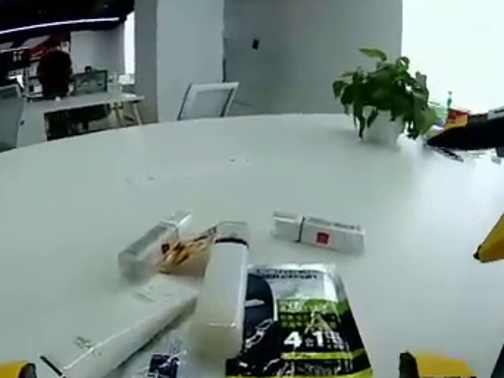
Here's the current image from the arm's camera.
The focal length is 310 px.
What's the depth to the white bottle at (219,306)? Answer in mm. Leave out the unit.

230

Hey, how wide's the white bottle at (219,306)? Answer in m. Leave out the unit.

0.035

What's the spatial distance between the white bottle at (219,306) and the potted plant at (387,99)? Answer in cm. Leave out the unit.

93.8

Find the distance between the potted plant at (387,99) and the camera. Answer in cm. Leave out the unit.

84.4

